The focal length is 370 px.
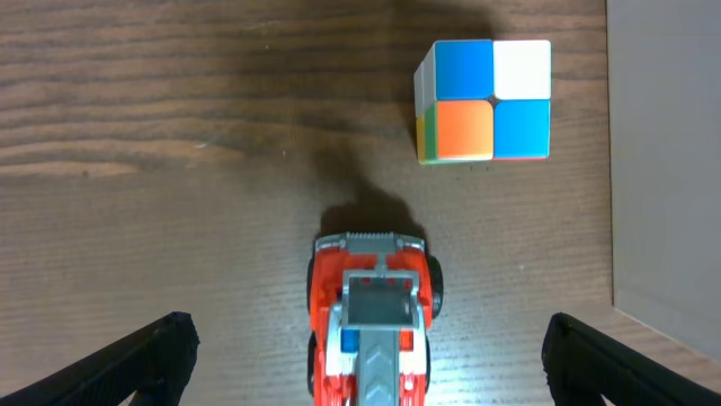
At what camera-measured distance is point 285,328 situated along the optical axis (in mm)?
210

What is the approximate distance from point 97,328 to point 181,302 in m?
0.052

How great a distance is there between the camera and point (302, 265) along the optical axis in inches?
8.16

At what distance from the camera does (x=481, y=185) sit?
206 millimetres

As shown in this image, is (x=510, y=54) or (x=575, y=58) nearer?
(x=510, y=54)

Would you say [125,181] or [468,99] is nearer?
[468,99]

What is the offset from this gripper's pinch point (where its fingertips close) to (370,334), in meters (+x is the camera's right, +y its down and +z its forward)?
(0.003, 0.011, 0.031)

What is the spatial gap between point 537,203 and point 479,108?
0.084 m

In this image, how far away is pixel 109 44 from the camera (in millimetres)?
196

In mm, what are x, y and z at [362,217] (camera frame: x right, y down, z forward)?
(0, 7, 206)

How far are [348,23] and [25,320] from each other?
0.248 meters

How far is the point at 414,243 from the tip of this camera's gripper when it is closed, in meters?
0.091

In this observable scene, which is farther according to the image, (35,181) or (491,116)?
(35,181)

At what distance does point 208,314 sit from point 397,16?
0.645 feet

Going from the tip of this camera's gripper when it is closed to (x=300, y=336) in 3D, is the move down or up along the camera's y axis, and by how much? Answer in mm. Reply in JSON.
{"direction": "down", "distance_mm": 43}

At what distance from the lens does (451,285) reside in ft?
0.689

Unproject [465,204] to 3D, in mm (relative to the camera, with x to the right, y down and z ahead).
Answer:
(58, 0, 207)

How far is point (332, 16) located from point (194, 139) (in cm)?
10.1

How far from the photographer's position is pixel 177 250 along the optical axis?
0.674ft

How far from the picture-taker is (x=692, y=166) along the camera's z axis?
154 mm

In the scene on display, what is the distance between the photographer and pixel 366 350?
0.126m

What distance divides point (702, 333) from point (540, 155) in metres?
0.103

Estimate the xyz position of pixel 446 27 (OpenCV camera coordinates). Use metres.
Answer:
(0.046, -0.096, 0.199)

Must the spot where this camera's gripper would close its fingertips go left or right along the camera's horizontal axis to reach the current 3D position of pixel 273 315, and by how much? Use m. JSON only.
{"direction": "left", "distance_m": 0.050}

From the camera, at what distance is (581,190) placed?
207mm
